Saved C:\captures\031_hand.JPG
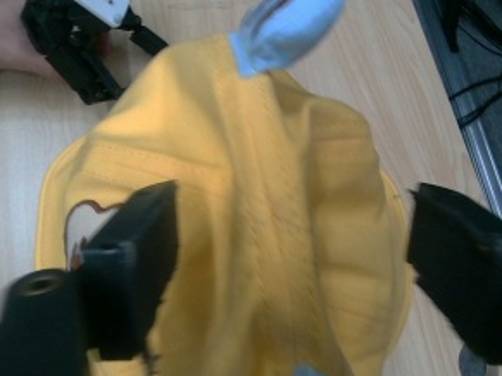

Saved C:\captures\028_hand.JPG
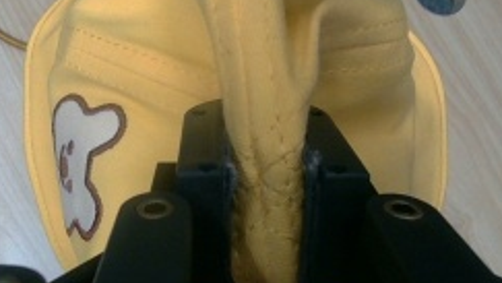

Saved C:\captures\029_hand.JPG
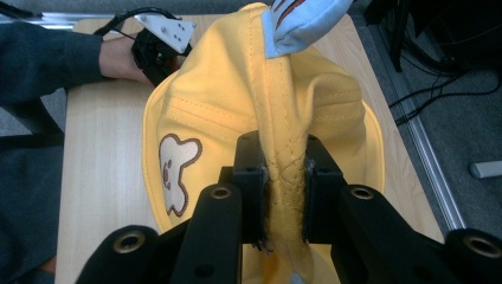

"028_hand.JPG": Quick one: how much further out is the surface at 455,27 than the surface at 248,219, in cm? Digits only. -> 29.9
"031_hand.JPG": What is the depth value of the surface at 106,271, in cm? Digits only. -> 6.7
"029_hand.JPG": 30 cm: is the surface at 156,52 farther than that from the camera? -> Yes.
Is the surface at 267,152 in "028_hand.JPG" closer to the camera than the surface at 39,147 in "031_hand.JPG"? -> Yes.
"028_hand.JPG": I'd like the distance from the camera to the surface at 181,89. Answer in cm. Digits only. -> 12.2
